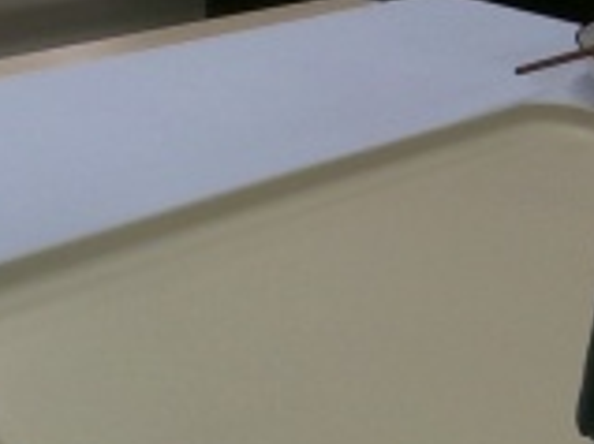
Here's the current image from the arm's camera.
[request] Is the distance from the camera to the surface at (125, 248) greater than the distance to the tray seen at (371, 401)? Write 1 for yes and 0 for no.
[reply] 1
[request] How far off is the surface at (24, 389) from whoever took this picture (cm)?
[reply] 23.7 centimetres, roughly.
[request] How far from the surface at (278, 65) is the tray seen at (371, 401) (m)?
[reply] 0.330 metres
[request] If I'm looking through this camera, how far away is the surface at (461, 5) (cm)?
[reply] That's 72.1 centimetres.
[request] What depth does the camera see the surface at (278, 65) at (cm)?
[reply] About 54.4 centimetres from the camera.
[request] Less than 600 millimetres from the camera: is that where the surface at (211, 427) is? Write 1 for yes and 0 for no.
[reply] 1
